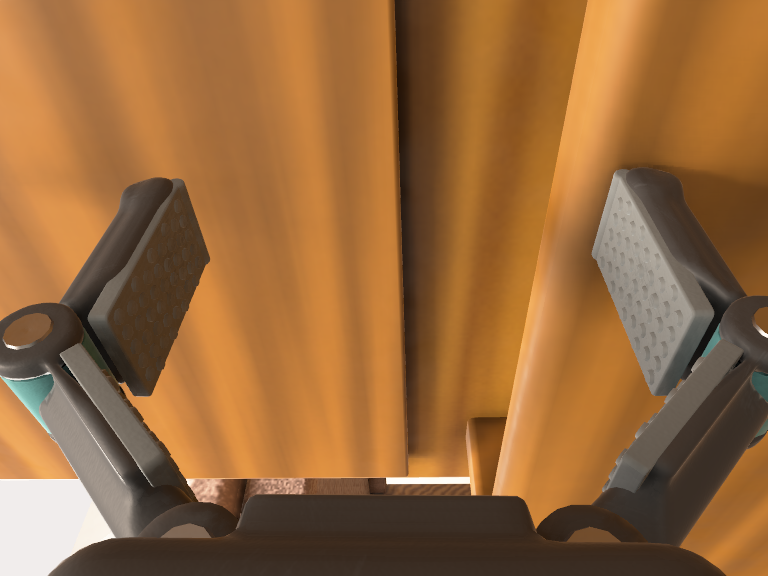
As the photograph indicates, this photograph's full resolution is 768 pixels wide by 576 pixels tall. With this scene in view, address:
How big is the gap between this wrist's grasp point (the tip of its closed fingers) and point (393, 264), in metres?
0.121

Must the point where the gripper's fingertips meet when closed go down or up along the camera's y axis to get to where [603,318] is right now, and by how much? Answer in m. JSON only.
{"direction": "down", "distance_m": 0.026}

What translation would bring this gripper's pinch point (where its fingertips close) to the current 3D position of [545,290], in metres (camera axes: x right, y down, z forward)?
(0.042, 0.018, 0.024)

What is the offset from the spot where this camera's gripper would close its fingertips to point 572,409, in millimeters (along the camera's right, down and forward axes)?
(60, 59, 54)

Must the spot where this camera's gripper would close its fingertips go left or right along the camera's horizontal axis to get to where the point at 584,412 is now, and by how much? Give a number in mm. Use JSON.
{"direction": "right", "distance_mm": 65}

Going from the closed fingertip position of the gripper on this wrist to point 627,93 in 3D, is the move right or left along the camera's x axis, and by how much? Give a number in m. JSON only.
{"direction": "right", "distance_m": 0.046}

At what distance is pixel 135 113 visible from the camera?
0.206 meters

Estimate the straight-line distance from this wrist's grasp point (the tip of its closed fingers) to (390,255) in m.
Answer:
0.117

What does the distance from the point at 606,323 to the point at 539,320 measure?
0.061 feet

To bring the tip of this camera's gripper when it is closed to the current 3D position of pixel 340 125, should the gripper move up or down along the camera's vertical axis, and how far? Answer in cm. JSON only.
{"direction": "up", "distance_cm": 4.2}

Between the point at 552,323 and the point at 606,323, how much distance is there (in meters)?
0.015

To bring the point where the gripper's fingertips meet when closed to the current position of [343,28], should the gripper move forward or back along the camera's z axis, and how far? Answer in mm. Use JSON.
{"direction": "forward", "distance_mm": 49}

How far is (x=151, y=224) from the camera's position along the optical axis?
0.382 ft

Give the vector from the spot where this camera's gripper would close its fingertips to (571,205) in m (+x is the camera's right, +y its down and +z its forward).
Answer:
(0.042, -0.002, 0.001)

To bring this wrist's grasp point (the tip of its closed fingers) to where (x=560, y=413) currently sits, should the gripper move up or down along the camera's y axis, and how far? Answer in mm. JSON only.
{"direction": "down", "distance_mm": 60}

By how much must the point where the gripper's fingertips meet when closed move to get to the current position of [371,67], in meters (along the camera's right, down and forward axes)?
(-0.007, -0.058, 0.057)

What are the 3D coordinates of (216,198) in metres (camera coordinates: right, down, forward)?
(-0.069, -0.037, 0.232)

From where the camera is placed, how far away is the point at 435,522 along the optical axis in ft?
0.199

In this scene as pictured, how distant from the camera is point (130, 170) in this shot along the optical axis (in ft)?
0.732

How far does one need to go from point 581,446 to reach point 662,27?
0.149 m
